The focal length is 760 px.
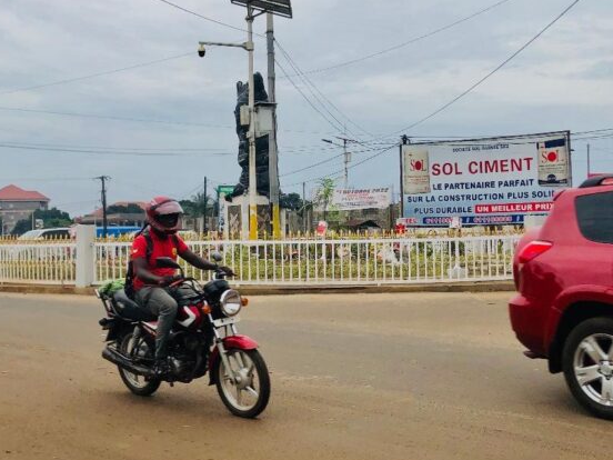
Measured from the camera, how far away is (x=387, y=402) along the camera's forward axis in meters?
6.20

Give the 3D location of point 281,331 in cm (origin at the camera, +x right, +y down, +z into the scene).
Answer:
(-34, 138, 1036)

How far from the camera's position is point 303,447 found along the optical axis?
489 cm

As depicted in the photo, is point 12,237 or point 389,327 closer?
point 389,327

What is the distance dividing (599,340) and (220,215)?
31.7m

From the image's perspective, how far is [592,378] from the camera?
5668mm

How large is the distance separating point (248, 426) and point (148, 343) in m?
1.29

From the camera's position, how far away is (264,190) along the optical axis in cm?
2591

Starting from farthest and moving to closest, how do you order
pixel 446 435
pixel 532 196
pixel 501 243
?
1. pixel 532 196
2. pixel 501 243
3. pixel 446 435

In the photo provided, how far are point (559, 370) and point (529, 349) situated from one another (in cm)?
29

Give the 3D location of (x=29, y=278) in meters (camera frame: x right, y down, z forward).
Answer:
(-6.46, 1.13, 17.51)

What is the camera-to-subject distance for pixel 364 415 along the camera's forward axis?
578 centimetres

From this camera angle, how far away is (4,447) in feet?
15.8

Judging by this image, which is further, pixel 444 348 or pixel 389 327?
pixel 389 327

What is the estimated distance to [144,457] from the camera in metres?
4.66

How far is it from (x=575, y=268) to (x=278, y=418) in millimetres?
2483

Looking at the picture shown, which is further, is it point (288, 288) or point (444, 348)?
point (288, 288)

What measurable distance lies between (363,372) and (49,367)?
315 cm

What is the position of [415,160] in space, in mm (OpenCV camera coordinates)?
(2842, -1809, 19873)

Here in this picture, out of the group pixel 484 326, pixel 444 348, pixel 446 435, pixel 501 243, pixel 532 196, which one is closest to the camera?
pixel 446 435

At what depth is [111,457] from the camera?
465 cm

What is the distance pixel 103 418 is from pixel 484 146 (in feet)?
50.7

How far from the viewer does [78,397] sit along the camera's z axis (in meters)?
6.31
